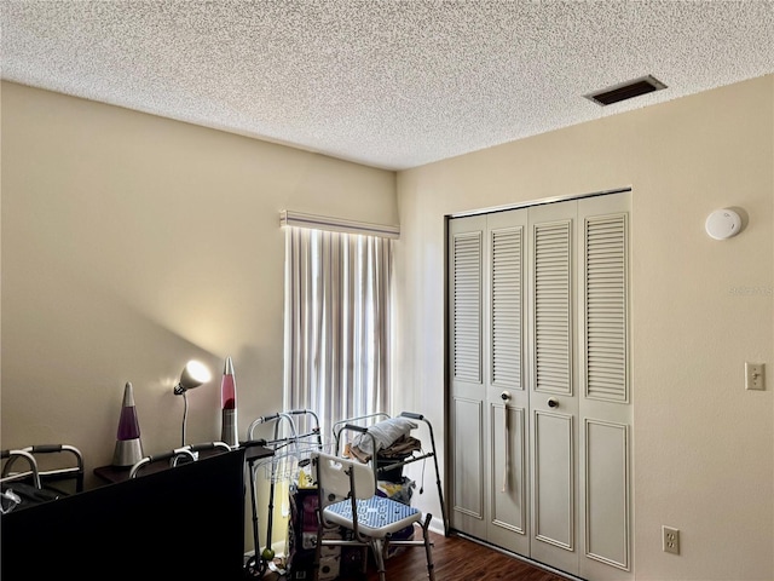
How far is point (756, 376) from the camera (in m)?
2.303
